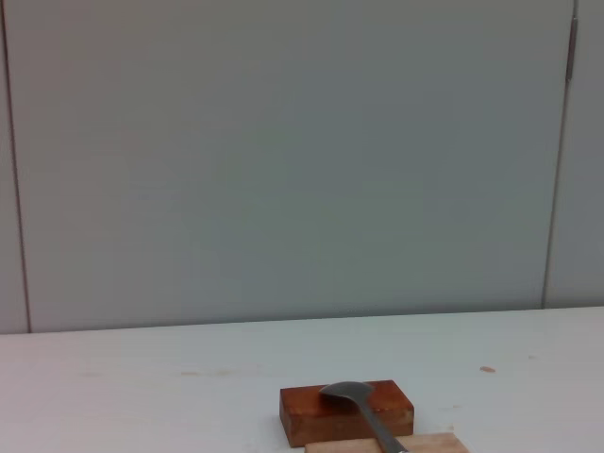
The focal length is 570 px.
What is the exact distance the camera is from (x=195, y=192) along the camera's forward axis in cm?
41.3

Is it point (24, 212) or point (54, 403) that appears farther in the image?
point (24, 212)

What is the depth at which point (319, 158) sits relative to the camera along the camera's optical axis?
420mm

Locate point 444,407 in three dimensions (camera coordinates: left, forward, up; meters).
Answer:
(-0.081, 0.314, -0.097)

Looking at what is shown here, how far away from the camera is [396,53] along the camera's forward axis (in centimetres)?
40.9

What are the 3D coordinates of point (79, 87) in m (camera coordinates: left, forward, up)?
(0.143, 0.384, 0.094)

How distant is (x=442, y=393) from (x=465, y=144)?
0.195m

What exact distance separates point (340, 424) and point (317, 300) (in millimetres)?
178

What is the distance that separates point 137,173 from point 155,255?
61mm

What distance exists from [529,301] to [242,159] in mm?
267

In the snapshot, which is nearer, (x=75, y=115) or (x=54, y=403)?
(x=54, y=403)

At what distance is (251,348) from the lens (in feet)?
1.287

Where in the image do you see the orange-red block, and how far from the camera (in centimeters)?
(311, 415), 27.1 centimeters

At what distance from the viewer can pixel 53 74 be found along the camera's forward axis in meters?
0.380

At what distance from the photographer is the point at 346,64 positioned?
1.328ft

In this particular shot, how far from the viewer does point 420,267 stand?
1.493ft

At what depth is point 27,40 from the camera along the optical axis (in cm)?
37.2

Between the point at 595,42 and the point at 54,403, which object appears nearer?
the point at 54,403
